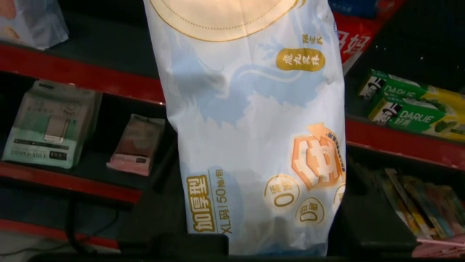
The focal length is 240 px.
Input: How much is the width of the small pink pouch? Reply in plain English.
Output: I'd estimate 12.1 cm.
Input: What's the span of the small pink pouch along its longest direction? Reply in plain English.
Output: Roughly 20.0 cm.
Input: How far off is the small pink pouch from whoever took this picture? Reply in plain English.
Output: I'd estimate 76.7 cm.
